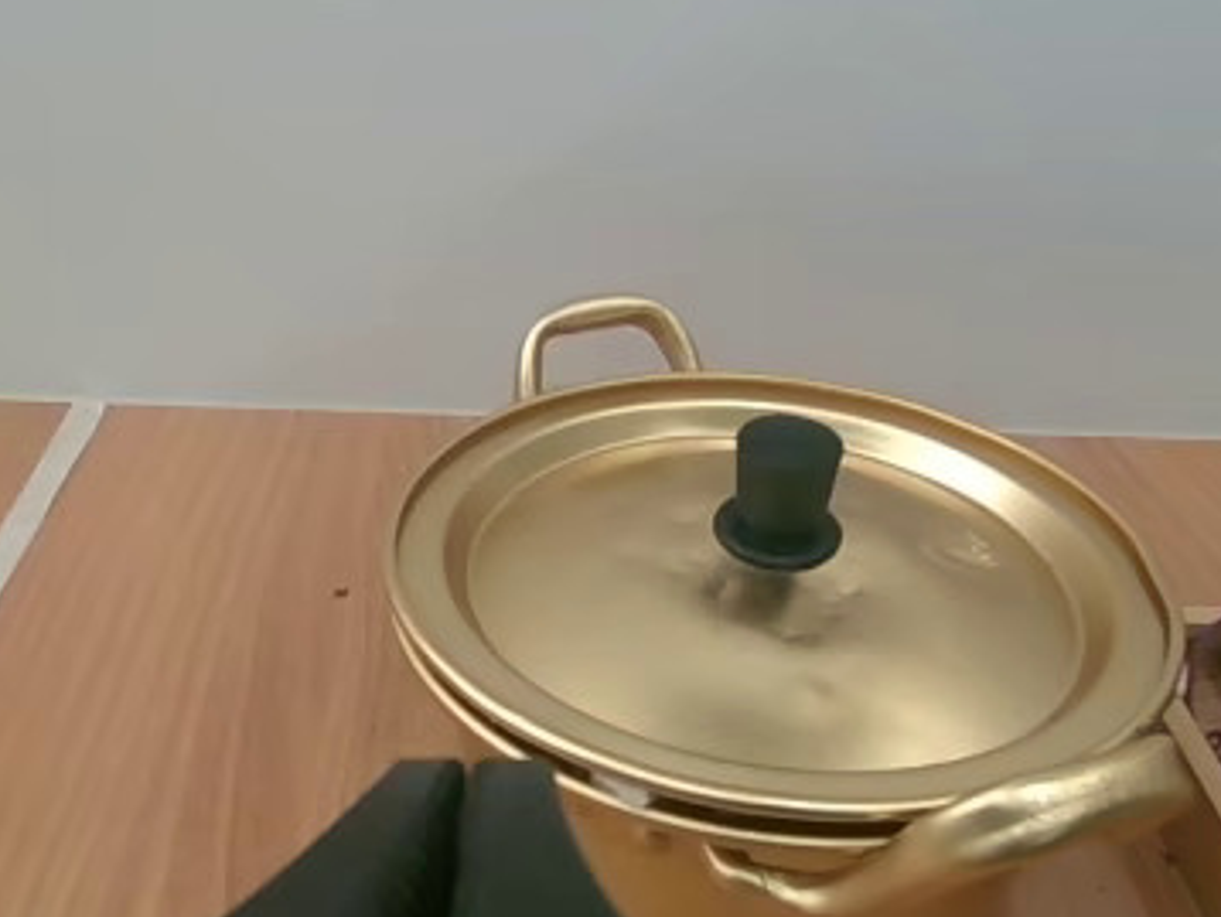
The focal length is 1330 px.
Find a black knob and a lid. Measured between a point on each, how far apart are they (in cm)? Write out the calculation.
Black knob: pixel (775, 526), depth: about 28.1 cm
Lid: pixel (775, 594), depth: about 27.5 cm
Gap in the image plane: about 1.4 cm
Depth gap = 28.1 - 27.5 = 0.6 cm
Total distance = sqrt(gap in the image plane^2 + depth gap^2) = sqrt(1.4^2 + 0.6^2) = 1.5 cm
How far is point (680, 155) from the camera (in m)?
0.452
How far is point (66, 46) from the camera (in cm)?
42.5
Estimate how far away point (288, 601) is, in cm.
39.1
